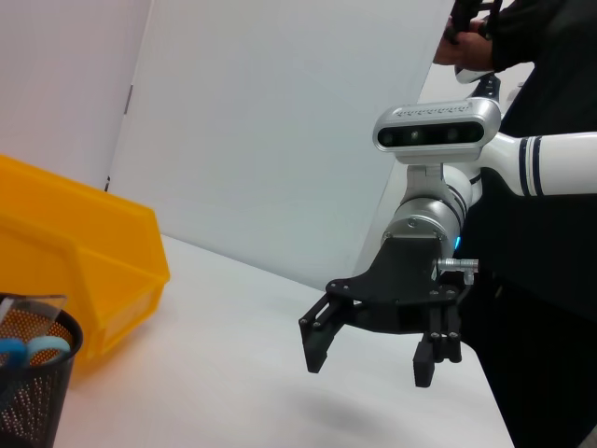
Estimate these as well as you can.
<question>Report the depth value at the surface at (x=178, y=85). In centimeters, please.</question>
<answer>~83.3 centimetres</answer>
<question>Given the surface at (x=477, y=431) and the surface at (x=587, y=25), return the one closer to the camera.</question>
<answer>the surface at (x=477, y=431)</answer>
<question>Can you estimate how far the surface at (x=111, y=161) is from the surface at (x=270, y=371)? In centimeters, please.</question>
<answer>~46.1 centimetres</answer>
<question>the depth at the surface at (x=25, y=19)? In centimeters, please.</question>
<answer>~56.4 centimetres</answer>
